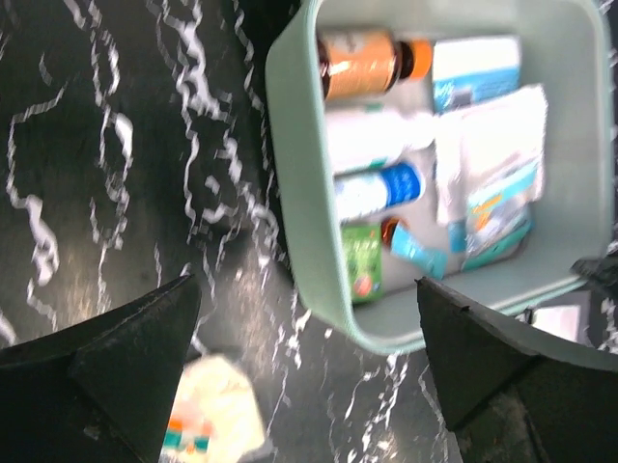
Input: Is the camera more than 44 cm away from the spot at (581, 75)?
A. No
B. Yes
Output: A. No
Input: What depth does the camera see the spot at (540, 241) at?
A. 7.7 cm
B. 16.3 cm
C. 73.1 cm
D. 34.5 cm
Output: D. 34.5 cm
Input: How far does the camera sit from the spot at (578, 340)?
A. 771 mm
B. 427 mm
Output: B. 427 mm
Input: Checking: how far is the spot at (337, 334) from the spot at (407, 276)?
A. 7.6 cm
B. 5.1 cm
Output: A. 7.6 cm
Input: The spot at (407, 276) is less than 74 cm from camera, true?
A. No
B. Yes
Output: B. Yes
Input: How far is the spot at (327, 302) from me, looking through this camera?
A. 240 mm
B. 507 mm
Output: A. 240 mm
